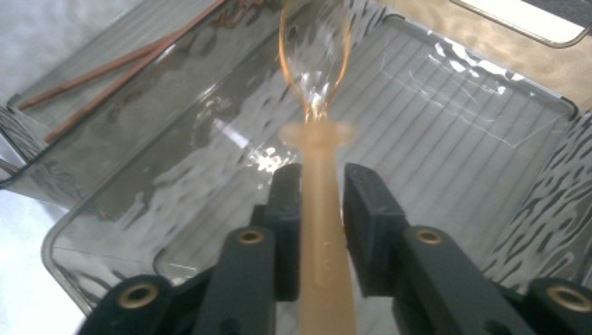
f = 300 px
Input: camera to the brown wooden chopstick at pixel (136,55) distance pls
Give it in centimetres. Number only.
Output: 23.9
